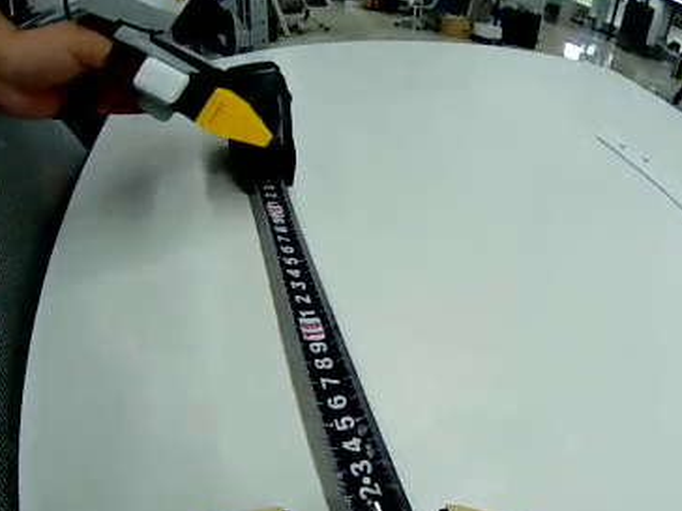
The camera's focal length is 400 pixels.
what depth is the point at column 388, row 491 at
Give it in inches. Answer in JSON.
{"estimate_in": 4.8}

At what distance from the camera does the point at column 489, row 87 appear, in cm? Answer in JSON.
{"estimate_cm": 50.8}

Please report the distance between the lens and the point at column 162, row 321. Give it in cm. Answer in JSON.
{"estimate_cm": 20.3}

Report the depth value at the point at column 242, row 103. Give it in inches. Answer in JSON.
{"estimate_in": 9.6}

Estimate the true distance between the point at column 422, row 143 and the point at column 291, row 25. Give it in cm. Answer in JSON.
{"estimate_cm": 438.2}

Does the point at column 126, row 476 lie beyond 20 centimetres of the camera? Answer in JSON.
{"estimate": false}

